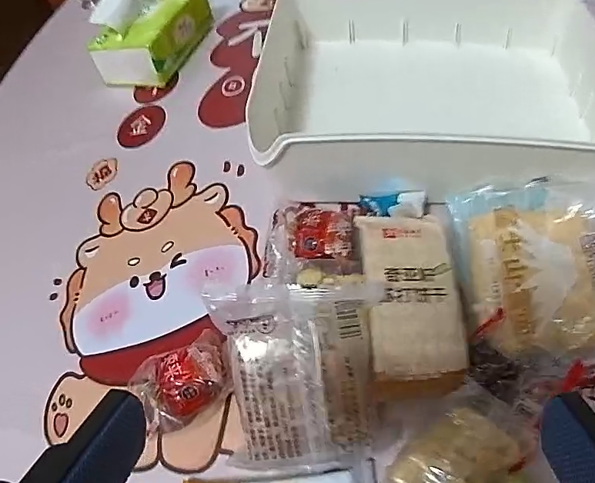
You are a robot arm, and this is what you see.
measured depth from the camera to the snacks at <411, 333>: 10.9 inches
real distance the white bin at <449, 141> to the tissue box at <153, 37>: 13.4 inches
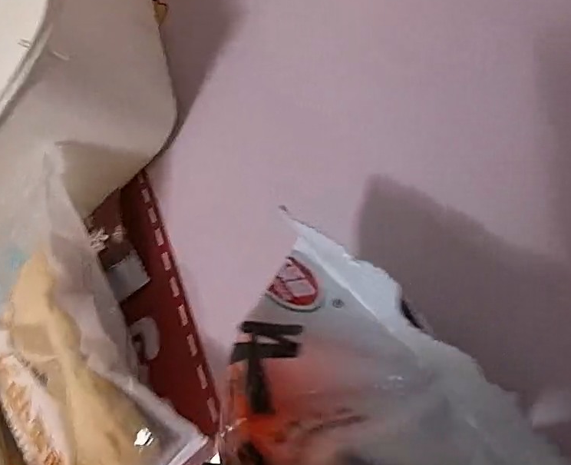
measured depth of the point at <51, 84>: 6.2 inches
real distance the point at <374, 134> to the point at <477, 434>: 4.3 inches
